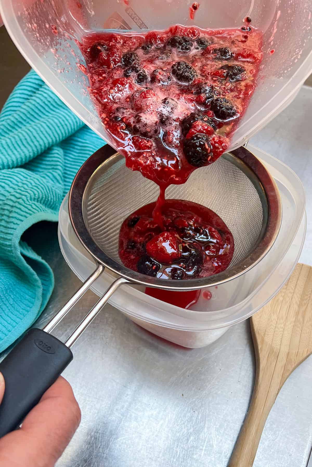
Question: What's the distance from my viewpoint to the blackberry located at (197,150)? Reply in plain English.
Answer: In this image, the depth of the blackberry located at (197,150) is roughly 0.371 m.

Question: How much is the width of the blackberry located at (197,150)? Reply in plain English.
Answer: Width-wise, the blackberry located at (197,150) comes in at 0.019 m.

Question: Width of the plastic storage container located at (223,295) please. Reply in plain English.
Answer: The plastic storage container located at (223,295) is approximately 0.153 m in width.

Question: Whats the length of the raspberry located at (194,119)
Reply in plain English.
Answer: The length of the raspberry located at (194,119) is about 0.022 m.

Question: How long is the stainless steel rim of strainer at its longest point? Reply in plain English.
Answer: The longest measurement of the stainless steel rim of strainer is around 0.157 m.

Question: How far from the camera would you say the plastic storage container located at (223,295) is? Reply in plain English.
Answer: From the viewpoint of this photo, the plastic storage container located at (223,295) is 0.454 m away.

